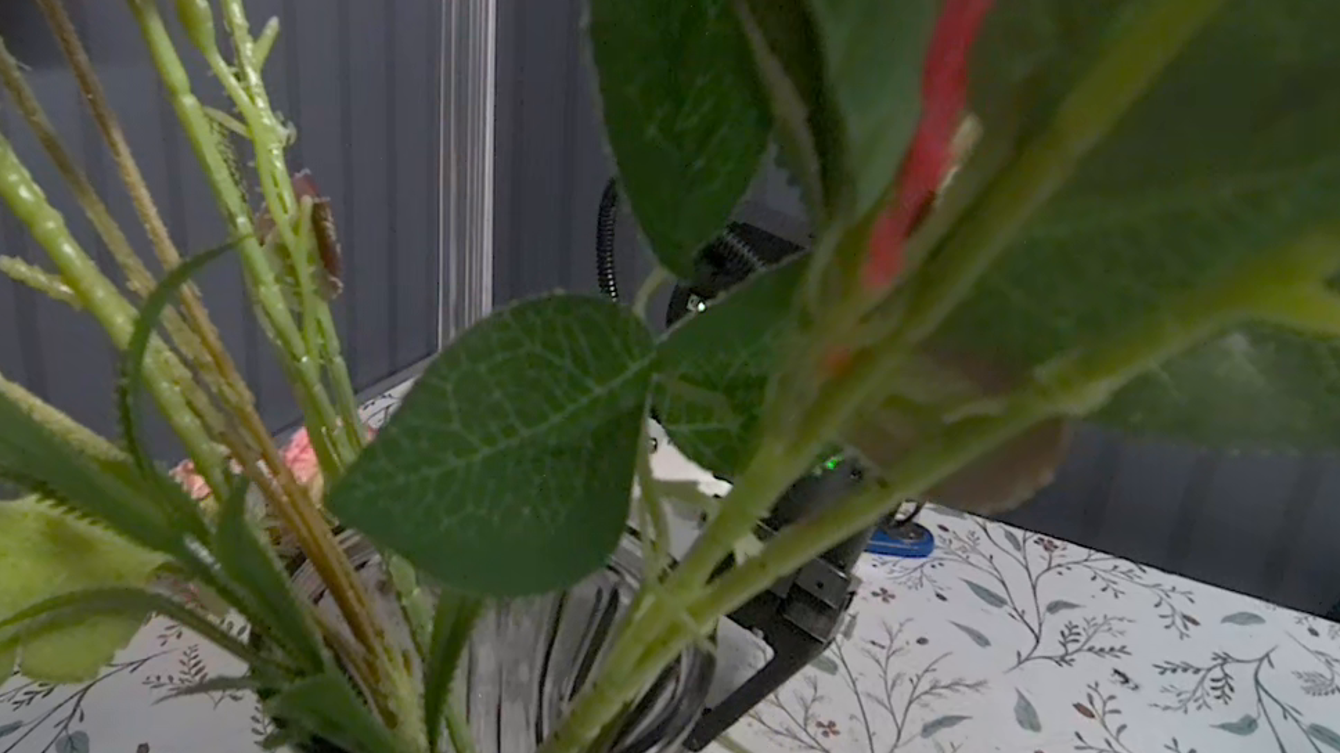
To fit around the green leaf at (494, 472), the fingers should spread 3.6 centimetres.
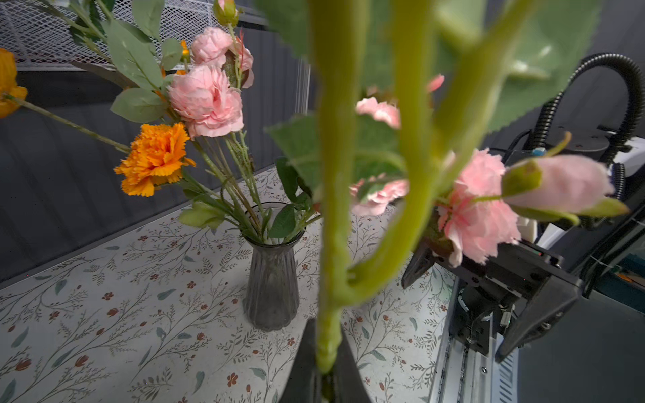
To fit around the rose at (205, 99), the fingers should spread 6.0 centimetres.
